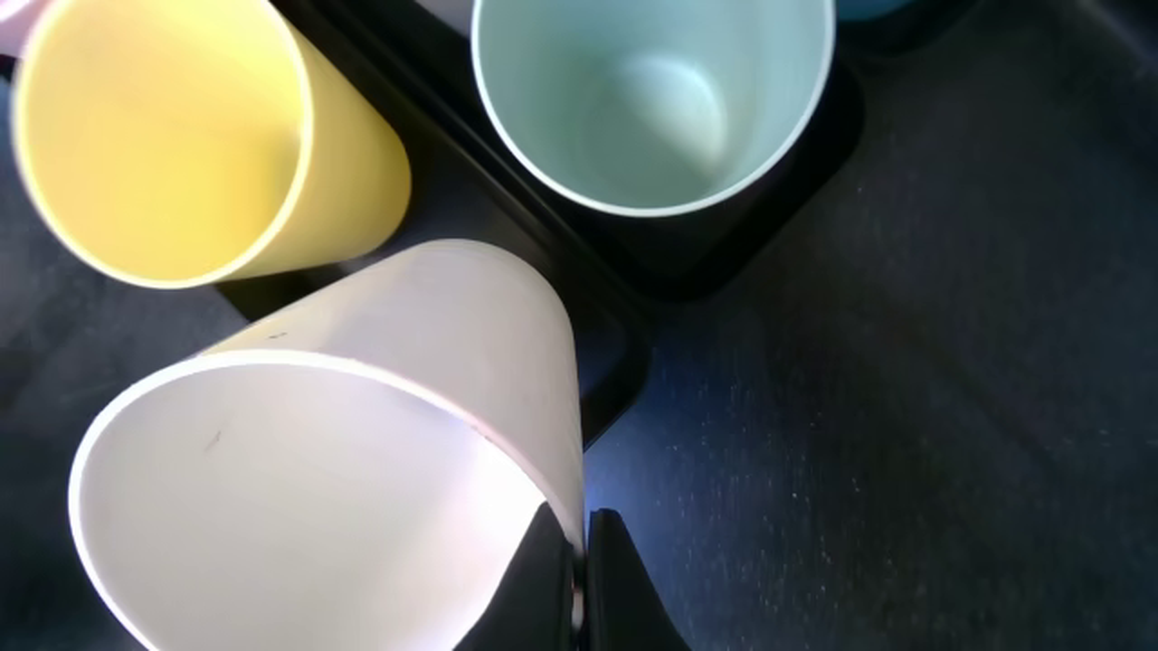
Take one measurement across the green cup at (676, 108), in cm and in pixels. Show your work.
Real size ~ 6.5 cm
Edges: (487, 108), (813, 108)
Apparent size = 813 - 487 = 326 px
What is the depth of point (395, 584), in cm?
11.4
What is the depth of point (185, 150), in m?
0.168
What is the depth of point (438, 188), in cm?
21.1
